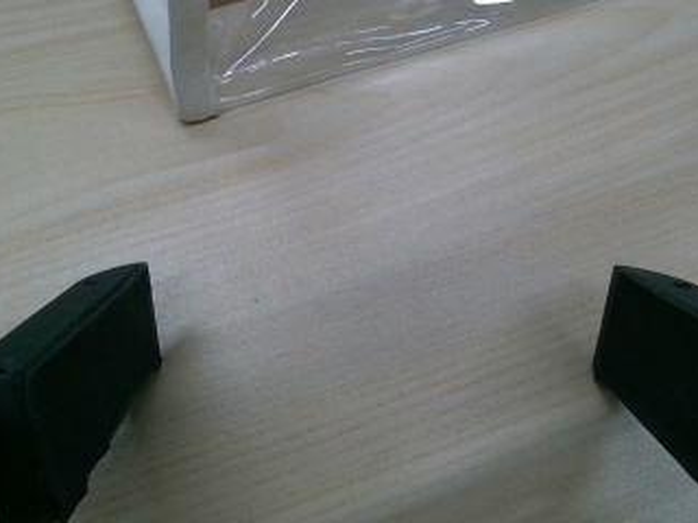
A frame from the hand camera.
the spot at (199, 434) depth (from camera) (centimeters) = 9
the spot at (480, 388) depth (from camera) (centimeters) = 10
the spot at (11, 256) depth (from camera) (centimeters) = 11
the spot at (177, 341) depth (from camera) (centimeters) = 10
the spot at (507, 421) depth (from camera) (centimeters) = 10
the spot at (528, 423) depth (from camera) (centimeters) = 10
